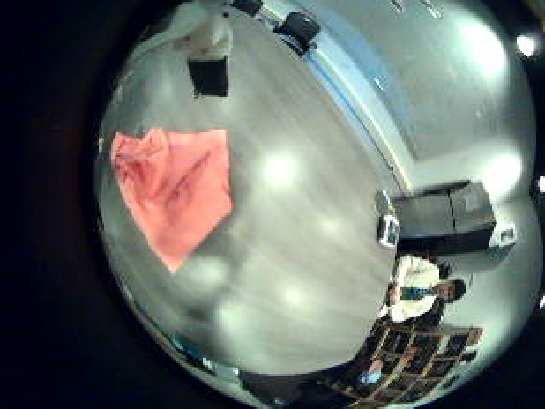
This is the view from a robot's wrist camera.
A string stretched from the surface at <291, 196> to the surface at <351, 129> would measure 21.4 in.
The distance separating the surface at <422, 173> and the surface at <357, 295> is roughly 74.2 in.
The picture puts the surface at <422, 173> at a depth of 37.6 in.
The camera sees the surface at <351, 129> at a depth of 21.6 in.
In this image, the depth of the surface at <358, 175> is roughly 20.2 in.
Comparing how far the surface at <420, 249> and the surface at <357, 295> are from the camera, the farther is the surface at <420, 249>.
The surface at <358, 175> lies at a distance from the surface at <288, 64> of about 26.6 in.
